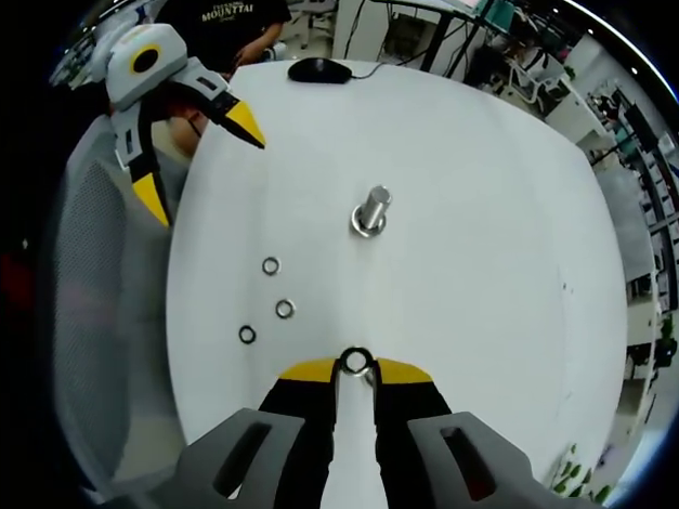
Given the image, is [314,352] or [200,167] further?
[200,167]

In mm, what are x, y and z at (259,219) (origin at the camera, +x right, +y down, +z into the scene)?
(-86, -38, 236)

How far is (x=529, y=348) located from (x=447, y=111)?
413 millimetres

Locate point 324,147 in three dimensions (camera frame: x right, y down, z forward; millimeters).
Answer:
(-20, -135, 270)

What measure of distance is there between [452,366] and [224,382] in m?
0.241

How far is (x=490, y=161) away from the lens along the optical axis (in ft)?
0.979

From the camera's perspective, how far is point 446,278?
0.235 metres

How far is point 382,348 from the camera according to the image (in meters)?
0.210

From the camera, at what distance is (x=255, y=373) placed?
0.630 ft

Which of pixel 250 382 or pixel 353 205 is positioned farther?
pixel 353 205

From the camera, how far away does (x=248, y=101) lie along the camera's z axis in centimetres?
29.1

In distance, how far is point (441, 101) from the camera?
1.089ft

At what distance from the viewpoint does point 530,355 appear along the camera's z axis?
0.215m

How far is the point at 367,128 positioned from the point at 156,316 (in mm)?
364

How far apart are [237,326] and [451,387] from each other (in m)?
0.235

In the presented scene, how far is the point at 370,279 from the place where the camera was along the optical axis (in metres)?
0.228

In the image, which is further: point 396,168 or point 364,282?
point 396,168

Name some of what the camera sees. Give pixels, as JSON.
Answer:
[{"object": "small washer", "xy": [356, 361]}]
